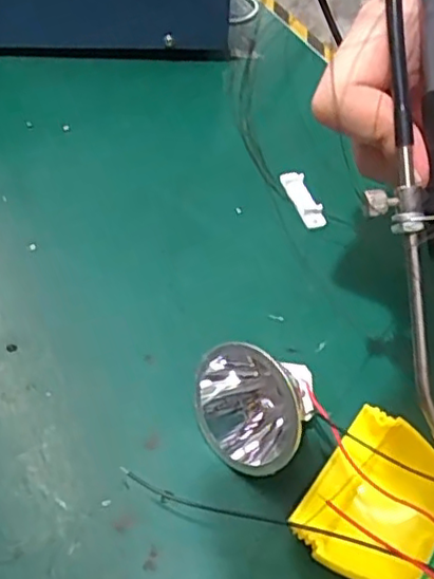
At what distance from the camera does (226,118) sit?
1.181ft

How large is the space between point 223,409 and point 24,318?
0.092 meters

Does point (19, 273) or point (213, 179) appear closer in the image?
point (19, 273)

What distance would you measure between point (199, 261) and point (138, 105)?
0.393 feet

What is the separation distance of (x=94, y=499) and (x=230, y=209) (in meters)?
0.146

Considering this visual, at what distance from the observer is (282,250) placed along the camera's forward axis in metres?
0.299

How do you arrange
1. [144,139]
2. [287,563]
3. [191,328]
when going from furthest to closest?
[144,139] > [191,328] > [287,563]

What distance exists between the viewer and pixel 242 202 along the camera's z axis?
12.44 inches

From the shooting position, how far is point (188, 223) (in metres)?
0.308

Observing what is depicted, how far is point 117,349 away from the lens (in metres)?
0.263

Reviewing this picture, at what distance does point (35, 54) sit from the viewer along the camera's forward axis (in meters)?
0.375

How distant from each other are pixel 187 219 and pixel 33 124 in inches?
3.95

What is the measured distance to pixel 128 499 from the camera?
22.6 centimetres

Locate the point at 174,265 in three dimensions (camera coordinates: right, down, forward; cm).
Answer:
(-1.8, -1.1, 29.2)

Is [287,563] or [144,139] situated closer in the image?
[287,563]

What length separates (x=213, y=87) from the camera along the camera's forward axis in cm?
37.9

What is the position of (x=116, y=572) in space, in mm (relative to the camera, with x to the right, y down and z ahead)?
(-31, 87, 212)

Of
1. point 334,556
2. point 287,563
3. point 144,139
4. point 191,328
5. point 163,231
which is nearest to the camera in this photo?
point 334,556

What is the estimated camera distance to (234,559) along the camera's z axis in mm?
216

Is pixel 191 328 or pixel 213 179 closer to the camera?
pixel 191 328

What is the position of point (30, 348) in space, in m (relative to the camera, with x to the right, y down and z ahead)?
(-0.071, 0.022, 0.260)

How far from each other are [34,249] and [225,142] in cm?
11.8

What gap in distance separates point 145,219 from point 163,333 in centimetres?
6.4
